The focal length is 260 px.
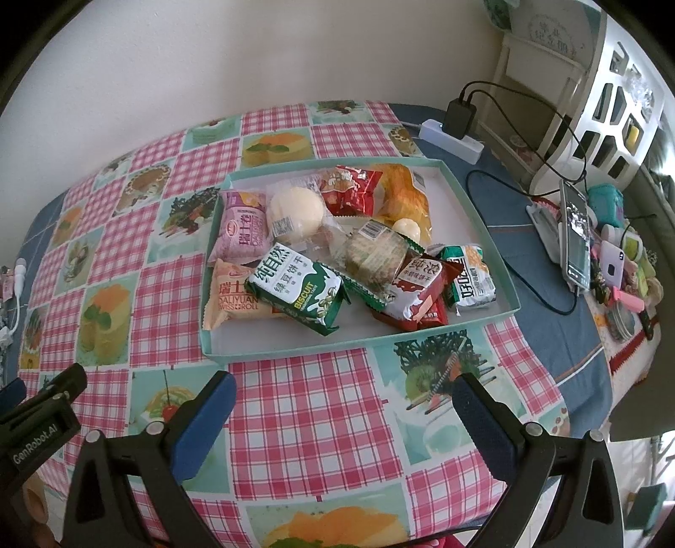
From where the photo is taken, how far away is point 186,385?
195 mm

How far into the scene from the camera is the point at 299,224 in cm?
21.5

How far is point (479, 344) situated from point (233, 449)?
237 millimetres

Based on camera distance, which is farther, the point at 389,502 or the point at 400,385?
the point at 400,385

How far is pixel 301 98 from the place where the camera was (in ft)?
1.38

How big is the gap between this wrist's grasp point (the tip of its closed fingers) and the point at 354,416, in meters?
0.08

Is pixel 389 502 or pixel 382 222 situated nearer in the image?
pixel 389 502

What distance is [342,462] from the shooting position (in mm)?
159

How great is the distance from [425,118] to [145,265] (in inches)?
22.36

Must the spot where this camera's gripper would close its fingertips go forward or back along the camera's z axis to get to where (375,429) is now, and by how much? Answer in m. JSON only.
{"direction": "forward", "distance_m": 0.046}

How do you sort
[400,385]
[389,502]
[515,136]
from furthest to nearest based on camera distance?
[515,136]
[400,385]
[389,502]

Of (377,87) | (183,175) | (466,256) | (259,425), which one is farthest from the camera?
(377,87)

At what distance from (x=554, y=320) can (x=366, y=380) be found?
246 mm

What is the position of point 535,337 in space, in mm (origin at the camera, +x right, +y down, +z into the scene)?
(217, 45, 229)

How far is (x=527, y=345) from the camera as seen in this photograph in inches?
8.69

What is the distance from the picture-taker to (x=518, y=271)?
267mm

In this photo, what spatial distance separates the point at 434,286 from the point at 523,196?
0.31m

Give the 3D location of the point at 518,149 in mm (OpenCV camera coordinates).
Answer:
(451, -378, 471)

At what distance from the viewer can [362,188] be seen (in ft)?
0.85

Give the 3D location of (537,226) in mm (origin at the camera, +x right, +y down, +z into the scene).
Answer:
(298, -108, 304)

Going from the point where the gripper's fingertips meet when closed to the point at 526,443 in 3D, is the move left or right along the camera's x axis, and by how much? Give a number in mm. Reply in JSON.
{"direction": "right", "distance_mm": 55}

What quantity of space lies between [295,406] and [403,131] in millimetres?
458

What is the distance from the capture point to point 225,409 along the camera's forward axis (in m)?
0.09

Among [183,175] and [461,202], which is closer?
[461,202]

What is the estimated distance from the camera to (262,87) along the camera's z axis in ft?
1.25

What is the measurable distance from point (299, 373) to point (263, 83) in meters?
0.54

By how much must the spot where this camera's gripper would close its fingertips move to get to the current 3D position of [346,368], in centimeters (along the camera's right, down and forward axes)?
(0.3, 2.3, 8.2)
